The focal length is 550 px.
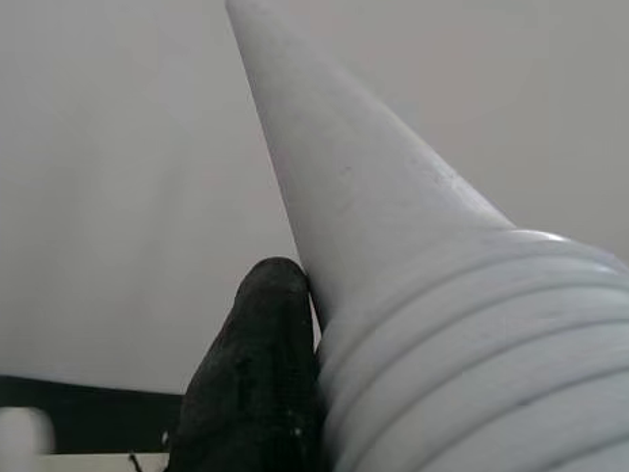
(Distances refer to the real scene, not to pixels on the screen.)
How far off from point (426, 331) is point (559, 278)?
0.068 feet

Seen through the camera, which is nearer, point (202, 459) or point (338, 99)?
point (202, 459)

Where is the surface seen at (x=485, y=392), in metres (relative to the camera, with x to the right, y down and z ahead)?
(0.020, 0.018, 0.065)

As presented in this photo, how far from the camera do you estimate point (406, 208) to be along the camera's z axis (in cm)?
7.8

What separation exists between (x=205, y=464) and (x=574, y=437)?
1.59 inches

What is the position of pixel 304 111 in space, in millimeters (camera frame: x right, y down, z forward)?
(-2, -22, 98)

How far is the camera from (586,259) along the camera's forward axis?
8.0cm

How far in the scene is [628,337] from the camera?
70 millimetres

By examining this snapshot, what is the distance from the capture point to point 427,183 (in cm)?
8.2

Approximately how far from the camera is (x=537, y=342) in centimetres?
6.8

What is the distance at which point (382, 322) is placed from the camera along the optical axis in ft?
0.244

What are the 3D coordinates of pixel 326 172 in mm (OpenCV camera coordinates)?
(2, -10, 87)

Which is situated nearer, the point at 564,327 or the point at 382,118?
the point at 564,327

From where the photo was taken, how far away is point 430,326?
0.072m

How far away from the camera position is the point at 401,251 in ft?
0.244

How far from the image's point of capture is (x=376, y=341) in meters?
0.074

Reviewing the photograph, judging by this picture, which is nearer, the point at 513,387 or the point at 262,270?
the point at 513,387

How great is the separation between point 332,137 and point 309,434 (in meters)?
0.046
